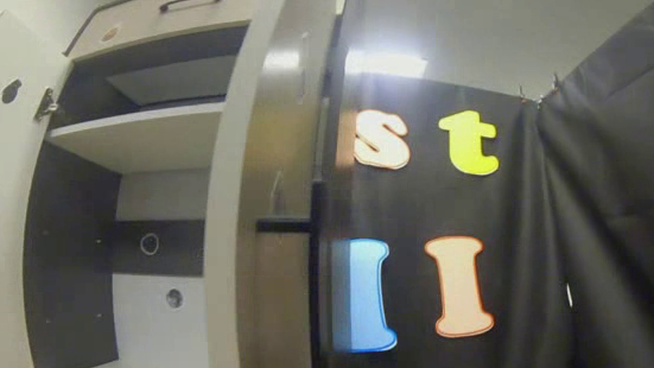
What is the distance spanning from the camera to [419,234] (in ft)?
3.28

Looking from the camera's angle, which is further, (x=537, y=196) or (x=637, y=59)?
(x=537, y=196)

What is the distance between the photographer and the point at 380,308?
847mm

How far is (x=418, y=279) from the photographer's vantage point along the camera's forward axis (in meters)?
0.94

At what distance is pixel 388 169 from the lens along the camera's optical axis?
1.10m

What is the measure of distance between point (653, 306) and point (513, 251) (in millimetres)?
468

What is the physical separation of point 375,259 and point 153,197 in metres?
0.54

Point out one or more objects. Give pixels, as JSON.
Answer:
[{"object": "black handle", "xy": [318, 306]}]

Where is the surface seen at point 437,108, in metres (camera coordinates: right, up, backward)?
(0.351, 0.294, -1.214)

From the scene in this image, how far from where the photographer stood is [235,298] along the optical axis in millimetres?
147

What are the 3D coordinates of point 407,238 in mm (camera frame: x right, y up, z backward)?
(217, -165, -996)

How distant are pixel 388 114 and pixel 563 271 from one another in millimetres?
754

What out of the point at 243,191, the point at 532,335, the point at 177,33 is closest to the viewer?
the point at 243,191

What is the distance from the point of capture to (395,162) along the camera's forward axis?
1.11m

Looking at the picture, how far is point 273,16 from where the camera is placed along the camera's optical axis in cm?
19.2

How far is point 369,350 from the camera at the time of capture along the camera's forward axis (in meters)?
0.80

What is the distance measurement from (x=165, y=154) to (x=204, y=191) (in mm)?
130

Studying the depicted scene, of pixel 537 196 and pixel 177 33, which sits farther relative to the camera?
pixel 537 196
